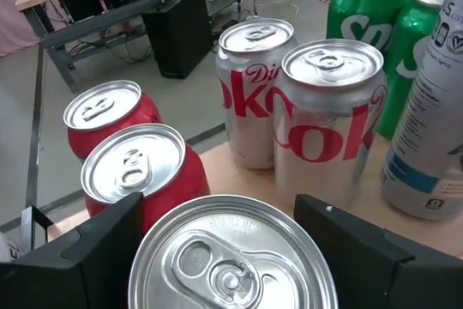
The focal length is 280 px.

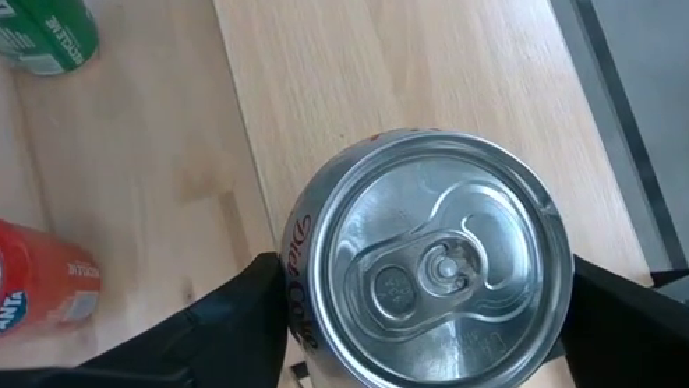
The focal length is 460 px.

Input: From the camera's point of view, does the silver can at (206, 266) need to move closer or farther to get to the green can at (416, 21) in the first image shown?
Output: farther
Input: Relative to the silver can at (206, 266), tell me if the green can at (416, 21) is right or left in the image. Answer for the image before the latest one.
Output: right
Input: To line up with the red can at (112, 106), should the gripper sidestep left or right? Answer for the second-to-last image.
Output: left
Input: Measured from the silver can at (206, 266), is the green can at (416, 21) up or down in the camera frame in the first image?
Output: up
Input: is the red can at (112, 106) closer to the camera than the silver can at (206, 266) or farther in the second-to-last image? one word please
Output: farther
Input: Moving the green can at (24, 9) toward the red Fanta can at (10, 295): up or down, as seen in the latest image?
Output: down
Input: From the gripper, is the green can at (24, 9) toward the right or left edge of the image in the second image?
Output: left
